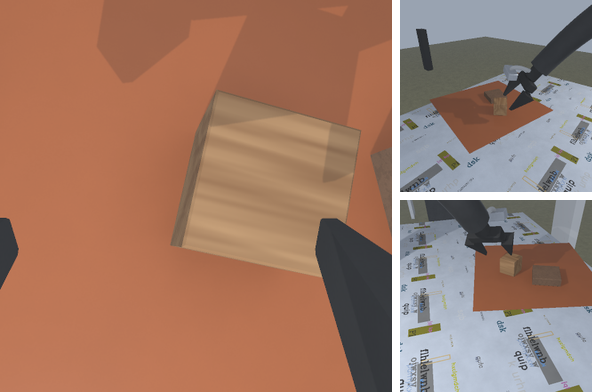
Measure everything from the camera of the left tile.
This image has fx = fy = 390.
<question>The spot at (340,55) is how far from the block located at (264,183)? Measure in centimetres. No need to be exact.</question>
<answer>11</answer>
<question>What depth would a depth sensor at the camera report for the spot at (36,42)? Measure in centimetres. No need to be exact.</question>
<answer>17</answer>
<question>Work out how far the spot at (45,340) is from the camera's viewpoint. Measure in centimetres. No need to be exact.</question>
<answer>15</answer>
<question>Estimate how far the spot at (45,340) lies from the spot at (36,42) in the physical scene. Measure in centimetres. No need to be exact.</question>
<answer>12</answer>
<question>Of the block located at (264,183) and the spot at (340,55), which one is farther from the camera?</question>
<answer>spot at (340,55)</answer>
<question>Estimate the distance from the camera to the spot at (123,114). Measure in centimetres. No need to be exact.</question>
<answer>17</answer>
